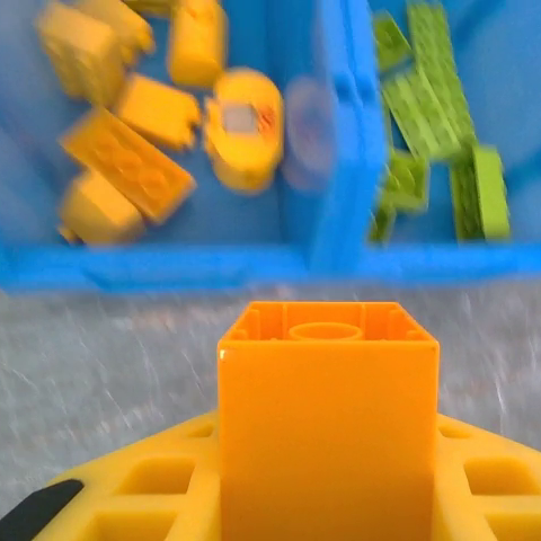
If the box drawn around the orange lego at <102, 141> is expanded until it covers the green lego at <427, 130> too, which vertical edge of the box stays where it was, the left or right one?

left

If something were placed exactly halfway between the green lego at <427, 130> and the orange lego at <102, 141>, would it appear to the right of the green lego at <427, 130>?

no

